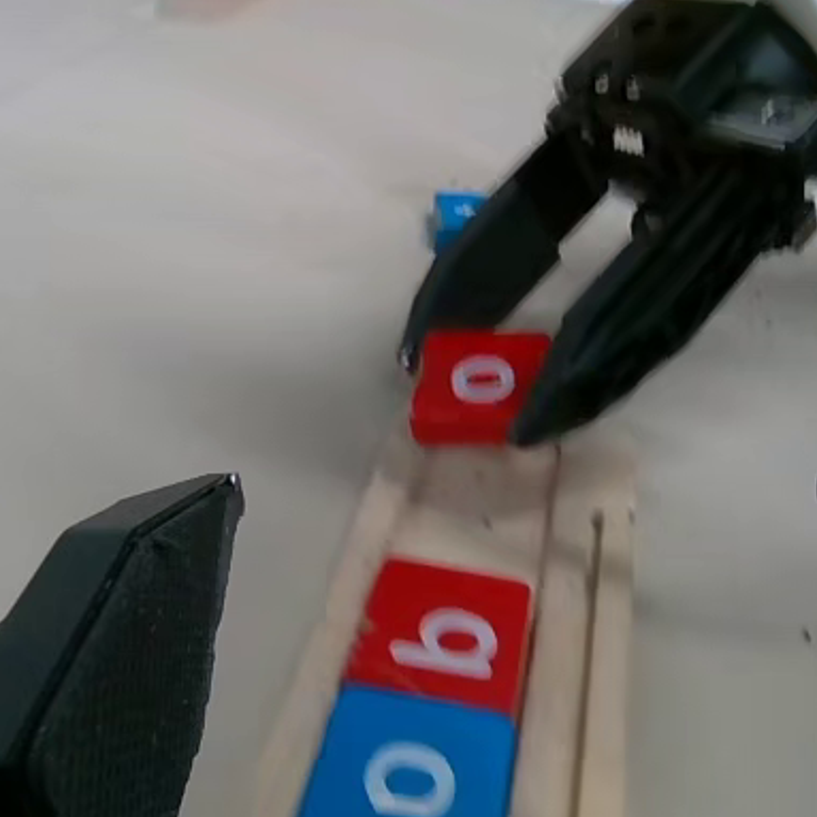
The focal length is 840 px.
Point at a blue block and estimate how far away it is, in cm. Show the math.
Pixel: (408, 792)
Edge pixels: (314, 770), (507, 816)
Size in pixels = sqrt((507 - 314)^2 + (816 - 770)^2) = 198 px
Actual size: about 3.1 cm
Depth = focal length * actual size / size in pixels = 840 * 3.1 / 198 = 13.2 cm
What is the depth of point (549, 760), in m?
0.141
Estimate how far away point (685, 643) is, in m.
0.172
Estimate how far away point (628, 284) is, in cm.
17.1
